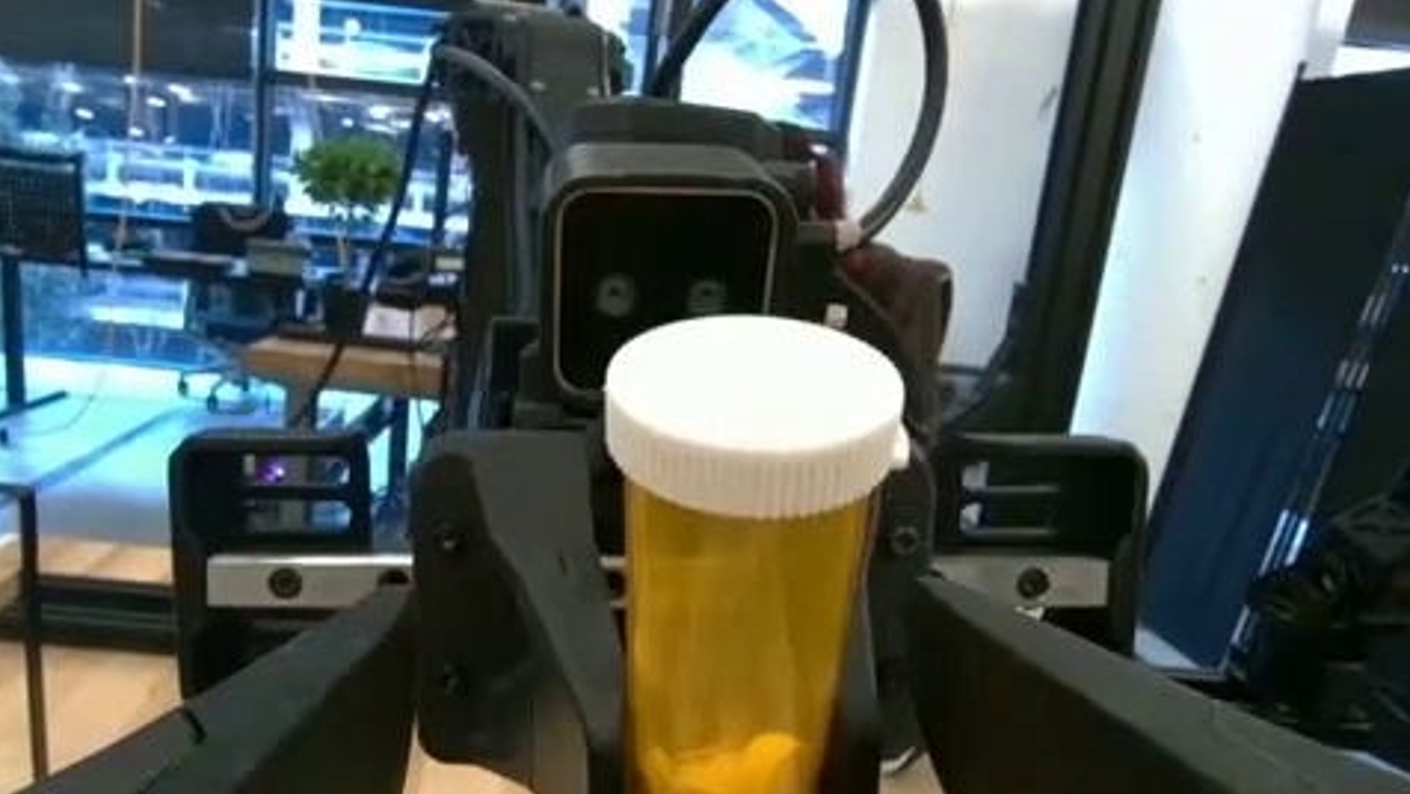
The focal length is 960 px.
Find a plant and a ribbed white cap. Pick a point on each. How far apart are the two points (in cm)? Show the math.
Plant: at (348, 170), depth ≈ 224.6 cm
Ribbed white cap: at (750, 401), depth ≈ 8.5 cm
Difference in the image plane ≈ 86.4 cm
Depth difference = 224.6 − 8.5 = 216.1 cm
Total distance = √(difference in the image plane² + depth difference²) = √(86.4² + 216.1²) = 232.7 cm
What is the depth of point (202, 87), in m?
3.806
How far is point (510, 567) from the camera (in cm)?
14.2
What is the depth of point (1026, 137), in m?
3.649
